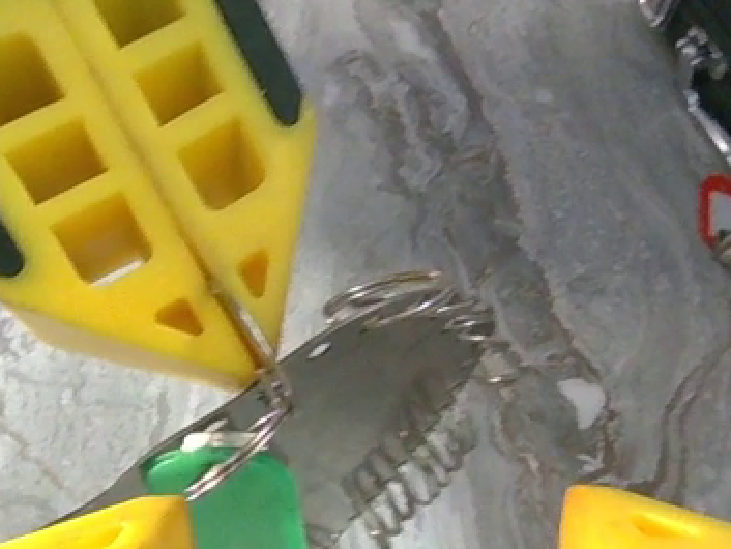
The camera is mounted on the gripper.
Input: what depth is the spot at pixel (487, 460) at
[1] 167 mm
[2] 314 mm
[3] 1113 mm
[4] 591 mm
Output: 2
Input: how far is it the spot at pixel (556, 471) to the spot at pixel (661, 187)
[1] 118 mm
[2] 167 mm
[3] 336 mm
[4] 237 mm
Output: 2
Input: Which of the spot at pixel (661, 187) and the spot at pixel (23, 117) is at the greater distance from the camera?
[1] the spot at pixel (661, 187)
[2] the spot at pixel (23, 117)
Output: 1
Input: Order the spot at pixel (210, 183) and the spot at pixel (556, 471) by distance to the camera: which is closest?
[1] the spot at pixel (556, 471)
[2] the spot at pixel (210, 183)
Output: 2
